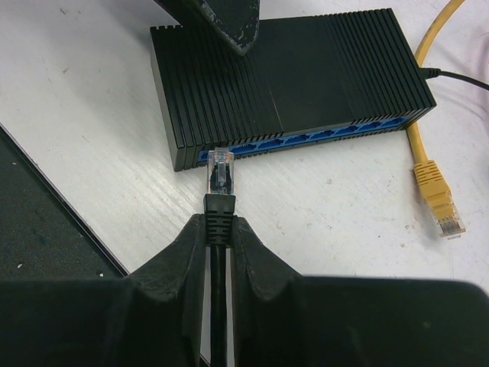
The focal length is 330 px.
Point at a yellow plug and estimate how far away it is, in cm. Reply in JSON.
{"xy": [433, 186], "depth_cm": 17.5}
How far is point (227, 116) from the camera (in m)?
0.15
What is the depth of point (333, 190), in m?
0.18
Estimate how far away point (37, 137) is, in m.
0.16
